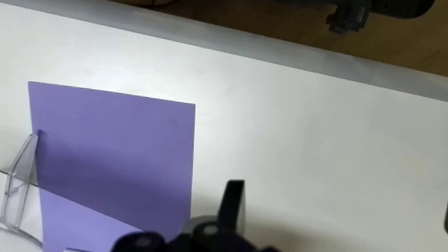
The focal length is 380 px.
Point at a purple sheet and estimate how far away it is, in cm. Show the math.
Position in the image: (114, 162)
Endpoints: (36, 171), (192, 159)
Size in pixels = √((192 - 36)² + (171 - 159)²) = 156 px
Actual size ≈ 26.5 cm
Distance from the camera = focal length × actual size / size in pixels = 380 × 26.5 / 156 = 64.6 cm
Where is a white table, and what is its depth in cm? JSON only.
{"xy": [347, 147], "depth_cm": 60.0}
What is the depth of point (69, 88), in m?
0.58
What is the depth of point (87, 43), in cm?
55.5
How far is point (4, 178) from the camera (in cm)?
63.4
